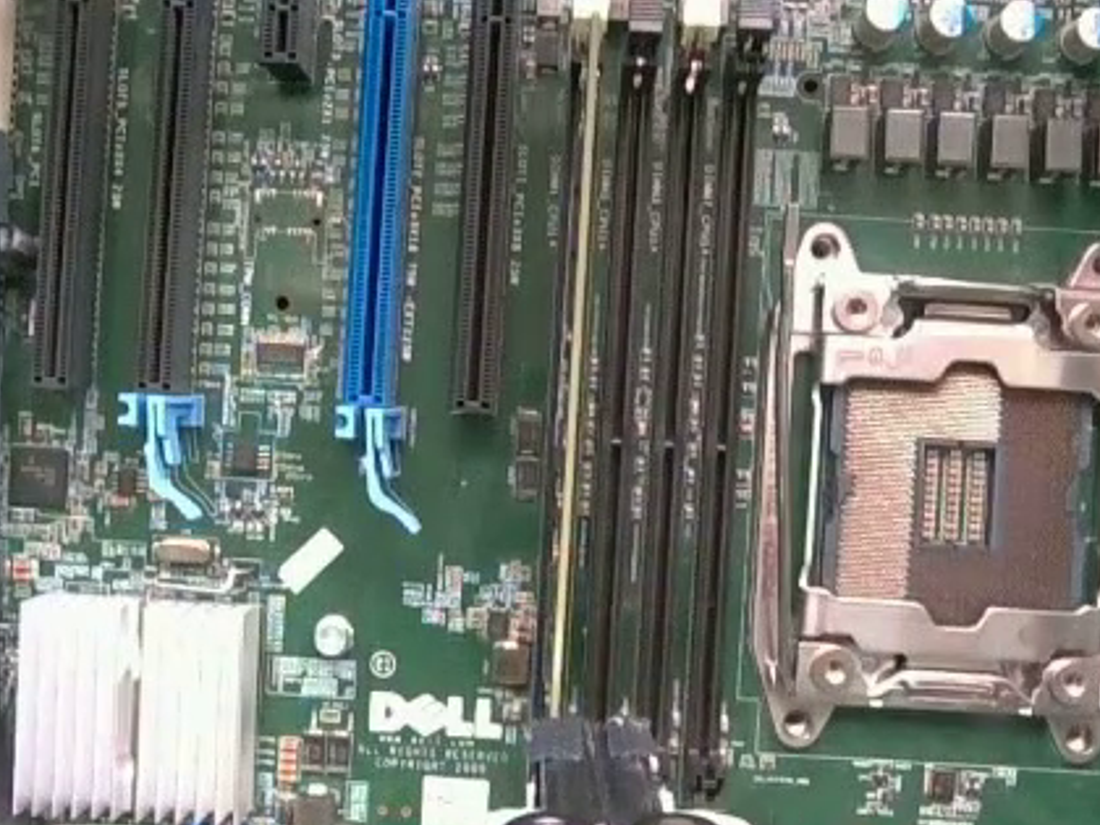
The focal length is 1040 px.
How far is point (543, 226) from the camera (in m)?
0.205
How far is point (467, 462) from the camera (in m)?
0.205
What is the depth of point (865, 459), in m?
0.201
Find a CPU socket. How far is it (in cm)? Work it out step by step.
Position in the image: (957, 425)
Edges: (943, 707), (970, 284)
Span in the image = sqrt((970 - 943)^2 + (707 - 284)^2) = 424 px
True span ≈ 8.3 cm
Distance from the camera = focal length * true span / span in the image = 1040 * 8.3 / 424 = 20.4 cm
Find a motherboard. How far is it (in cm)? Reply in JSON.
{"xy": [595, 213], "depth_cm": 20.4}
